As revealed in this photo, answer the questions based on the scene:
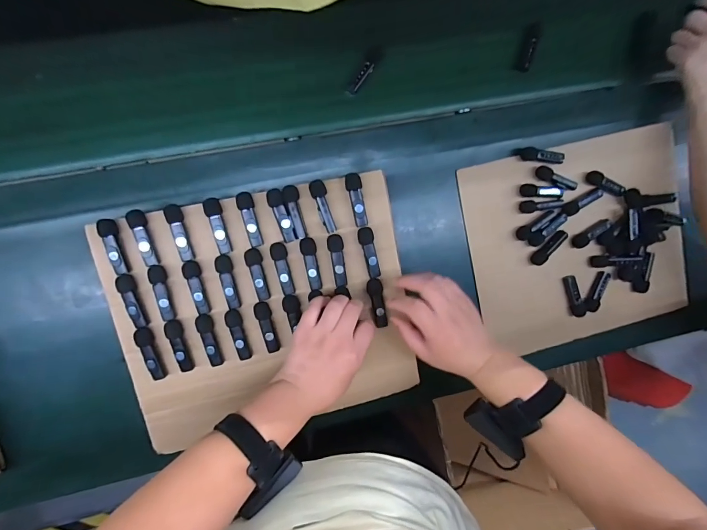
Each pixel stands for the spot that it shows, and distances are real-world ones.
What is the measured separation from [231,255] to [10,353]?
12.28 inches

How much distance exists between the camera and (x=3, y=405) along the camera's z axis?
1.567 feet

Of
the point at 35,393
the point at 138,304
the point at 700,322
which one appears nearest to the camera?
the point at 138,304

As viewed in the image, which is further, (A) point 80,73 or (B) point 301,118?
(B) point 301,118

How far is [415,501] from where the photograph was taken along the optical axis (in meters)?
0.39

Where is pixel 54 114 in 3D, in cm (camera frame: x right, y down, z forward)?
(-37.2, -18.8, 45.8)

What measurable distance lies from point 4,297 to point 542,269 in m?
0.72

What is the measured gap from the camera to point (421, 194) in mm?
526

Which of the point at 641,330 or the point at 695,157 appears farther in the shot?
the point at 641,330

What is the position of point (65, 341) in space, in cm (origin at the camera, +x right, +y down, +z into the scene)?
(-37.3, 9.9, 47.6)

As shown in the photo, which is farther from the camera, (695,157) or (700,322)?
(700,322)

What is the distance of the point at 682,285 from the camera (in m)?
0.60

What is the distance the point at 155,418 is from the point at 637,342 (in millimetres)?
796

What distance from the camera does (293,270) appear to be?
45.8cm

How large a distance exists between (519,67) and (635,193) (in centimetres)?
25.1

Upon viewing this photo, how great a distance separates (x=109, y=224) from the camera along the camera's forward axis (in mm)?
411

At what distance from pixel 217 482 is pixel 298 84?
53.6cm

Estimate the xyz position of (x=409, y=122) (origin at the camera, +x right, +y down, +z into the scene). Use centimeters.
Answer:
(7.9, -20.0, 51.7)

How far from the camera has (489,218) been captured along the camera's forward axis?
0.54 meters

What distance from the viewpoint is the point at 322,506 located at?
35.4cm

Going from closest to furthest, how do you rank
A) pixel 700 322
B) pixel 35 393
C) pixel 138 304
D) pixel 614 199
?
pixel 138 304, pixel 35 393, pixel 614 199, pixel 700 322

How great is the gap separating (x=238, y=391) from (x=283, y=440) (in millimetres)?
123

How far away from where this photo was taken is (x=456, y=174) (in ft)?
1.73
